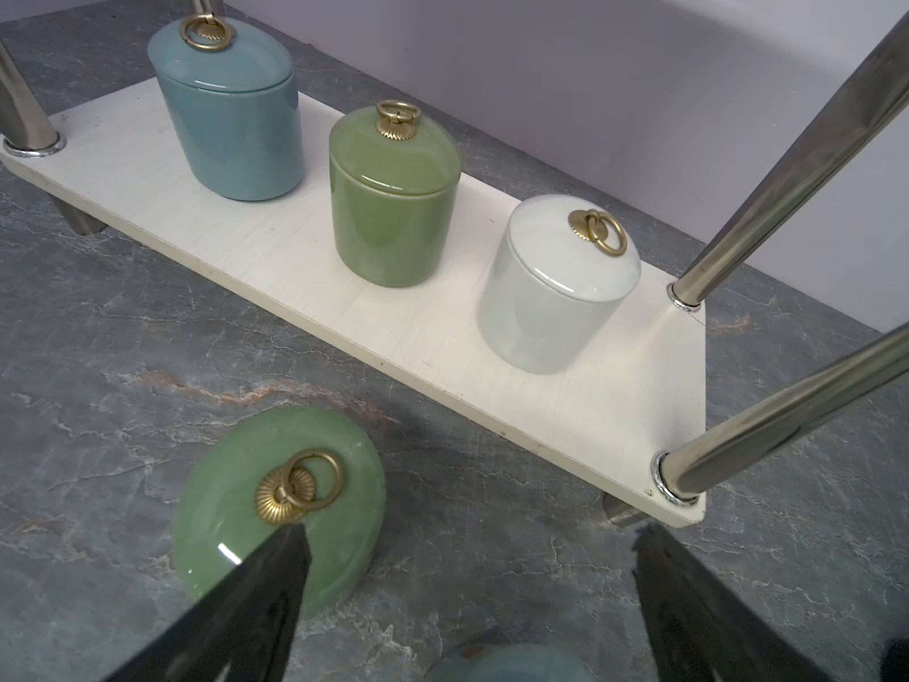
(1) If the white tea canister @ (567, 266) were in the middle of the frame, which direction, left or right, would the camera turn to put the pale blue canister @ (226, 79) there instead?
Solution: left
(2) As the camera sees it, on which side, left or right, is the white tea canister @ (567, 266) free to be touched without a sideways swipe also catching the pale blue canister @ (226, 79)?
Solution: right
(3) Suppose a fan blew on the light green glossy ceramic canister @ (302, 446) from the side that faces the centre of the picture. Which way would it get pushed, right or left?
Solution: left
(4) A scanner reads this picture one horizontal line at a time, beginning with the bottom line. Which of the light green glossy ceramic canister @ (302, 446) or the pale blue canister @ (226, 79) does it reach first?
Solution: the light green glossy ceramic canister
